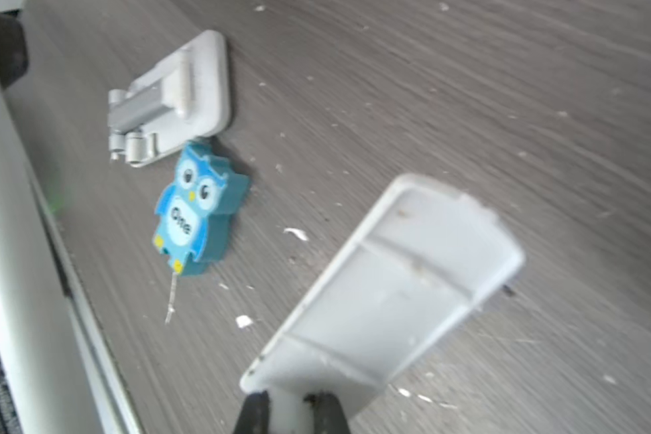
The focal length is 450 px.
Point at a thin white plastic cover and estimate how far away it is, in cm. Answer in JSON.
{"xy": [432, 251], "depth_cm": 7.4}
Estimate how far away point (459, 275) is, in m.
0.075
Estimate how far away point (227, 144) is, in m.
0.283
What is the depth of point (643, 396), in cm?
14.3
